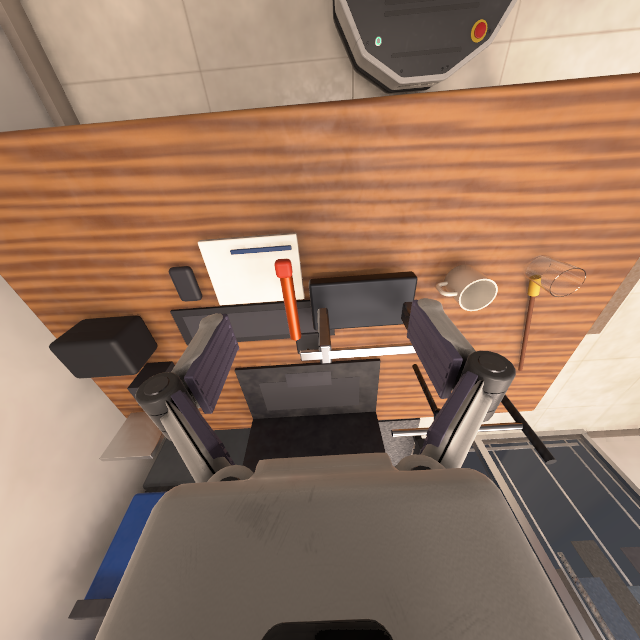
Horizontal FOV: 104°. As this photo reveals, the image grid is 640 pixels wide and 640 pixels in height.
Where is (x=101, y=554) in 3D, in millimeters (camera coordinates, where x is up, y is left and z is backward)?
(-1000, 932, -1058)

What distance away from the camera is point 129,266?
64.4cm

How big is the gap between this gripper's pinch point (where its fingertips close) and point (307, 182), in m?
0.508

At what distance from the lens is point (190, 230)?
0.596 m

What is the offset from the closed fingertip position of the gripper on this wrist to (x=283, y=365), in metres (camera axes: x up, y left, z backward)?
(-0.154, 0.126, -0.715)

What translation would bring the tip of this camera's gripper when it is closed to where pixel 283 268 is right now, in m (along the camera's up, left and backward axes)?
(0.075, 0.052, -0.214)

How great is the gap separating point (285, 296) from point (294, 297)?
0.015 metres

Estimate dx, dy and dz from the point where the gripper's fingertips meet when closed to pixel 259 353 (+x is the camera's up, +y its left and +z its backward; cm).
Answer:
(-10.9, 20.2, -69.0)

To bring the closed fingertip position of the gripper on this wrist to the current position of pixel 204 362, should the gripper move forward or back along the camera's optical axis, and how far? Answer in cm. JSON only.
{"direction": "back", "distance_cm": 3.2}

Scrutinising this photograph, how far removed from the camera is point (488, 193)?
1.846ft

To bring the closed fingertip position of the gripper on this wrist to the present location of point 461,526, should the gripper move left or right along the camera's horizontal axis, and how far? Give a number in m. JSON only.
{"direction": "right", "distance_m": 0.024}

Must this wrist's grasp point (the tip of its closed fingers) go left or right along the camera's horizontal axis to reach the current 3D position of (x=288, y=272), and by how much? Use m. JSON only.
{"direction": "left", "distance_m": 0.045}

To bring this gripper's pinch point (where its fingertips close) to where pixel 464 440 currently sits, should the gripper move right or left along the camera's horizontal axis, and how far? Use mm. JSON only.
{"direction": "right", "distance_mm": 43}

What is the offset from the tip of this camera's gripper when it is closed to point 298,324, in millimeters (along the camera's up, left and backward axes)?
(-5, 37, -286)

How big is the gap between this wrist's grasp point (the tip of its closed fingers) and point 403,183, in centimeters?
54.3

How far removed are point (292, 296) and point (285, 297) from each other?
0.43 inches

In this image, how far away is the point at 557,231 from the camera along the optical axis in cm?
61.5

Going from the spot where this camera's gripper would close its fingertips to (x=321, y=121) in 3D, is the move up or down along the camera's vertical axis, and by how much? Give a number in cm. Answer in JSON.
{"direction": "up", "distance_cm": 38.9}

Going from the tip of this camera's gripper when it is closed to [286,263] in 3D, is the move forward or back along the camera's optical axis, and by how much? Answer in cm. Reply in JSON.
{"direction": "forward", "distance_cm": 21.1}

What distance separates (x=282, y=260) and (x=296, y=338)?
0.473 ft
